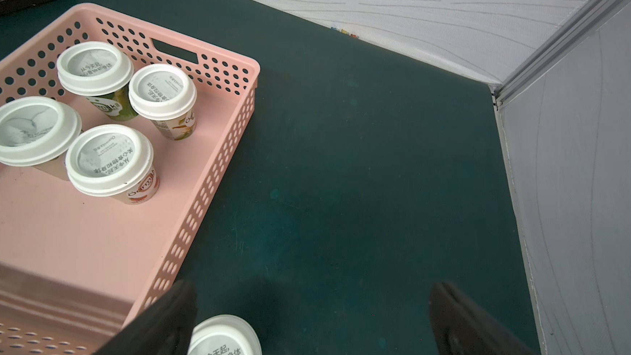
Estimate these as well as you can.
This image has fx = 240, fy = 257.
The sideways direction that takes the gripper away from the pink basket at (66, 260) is right.
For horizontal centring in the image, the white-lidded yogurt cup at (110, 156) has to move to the right.
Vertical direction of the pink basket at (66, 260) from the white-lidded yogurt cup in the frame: down
